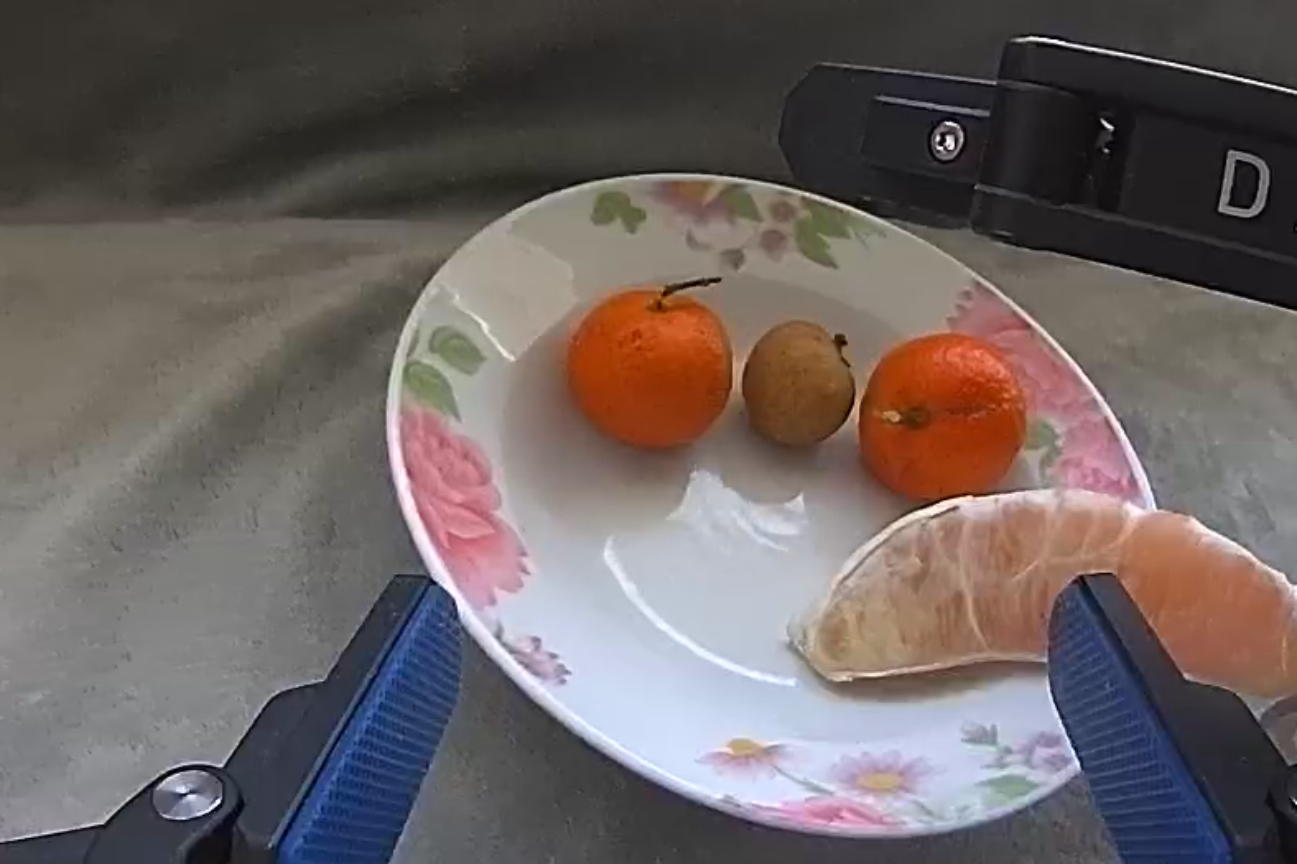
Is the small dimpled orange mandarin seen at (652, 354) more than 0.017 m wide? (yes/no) Yes
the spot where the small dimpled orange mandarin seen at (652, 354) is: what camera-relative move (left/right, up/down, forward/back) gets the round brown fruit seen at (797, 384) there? Left 0.032 m, then up 0.008 m, then back 0.024 m
